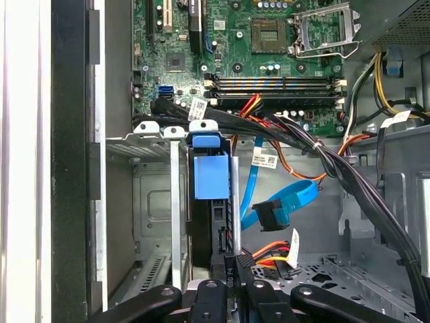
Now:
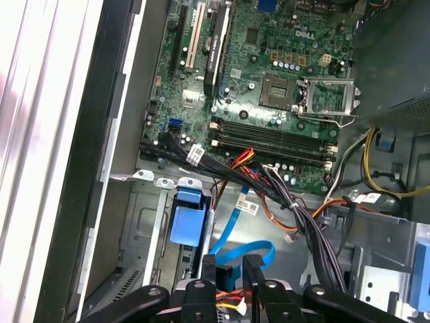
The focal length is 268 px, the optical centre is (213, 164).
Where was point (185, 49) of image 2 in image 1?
[159, 8]
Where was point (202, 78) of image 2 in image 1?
[185, 36]
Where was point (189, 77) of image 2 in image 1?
[169, 39]
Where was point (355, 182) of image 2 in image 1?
[369, 117]
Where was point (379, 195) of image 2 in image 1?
[409, 112]
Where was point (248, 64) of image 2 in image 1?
[231, 13]
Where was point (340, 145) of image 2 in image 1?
[347, 80]
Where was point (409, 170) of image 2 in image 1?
[424, 92]
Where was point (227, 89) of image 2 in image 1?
[214, 43]
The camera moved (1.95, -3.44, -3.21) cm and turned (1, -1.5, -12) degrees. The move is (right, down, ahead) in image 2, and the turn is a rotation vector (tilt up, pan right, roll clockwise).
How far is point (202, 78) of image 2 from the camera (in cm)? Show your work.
In image 1: (185, 36)
Lens distortion: small
Corrected for the turn = (185, 36) rotated by (-1, 1.5, 12) degrees = (219, 40)
Disparity in y = 40 - 78 = -38 px
Pixels from centre = 40 - 164 = -124 px
Depth = (focal length × move down - pixels from centre × move ahead) / disparity = (268 × (-3.44) - (-124) × (-3.21)) / (-38) = (-921.92 - 398.04) / (-38) = -1319.96 / (-38) = 34.7 cm
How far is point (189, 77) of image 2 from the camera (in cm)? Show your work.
In image 1: (169, 39)
Lens distortion: small
Corrected for the turn = (169, 39) rotated by (-1, 1.5, 12) degrees = (203, 39)
Disparity in y = 39 - 77 = -38 px
Pixels from centre = 39 - 164 = -125 px
Depth = (focal length × move down - pixels from centre × move ahead) / disparity = (268 × (-3.44) - (-125) × (-3.21)) / (-38) = (-921.92 - 401.25) / (-38) = -1323.17 / (-38) = 34.8 cm
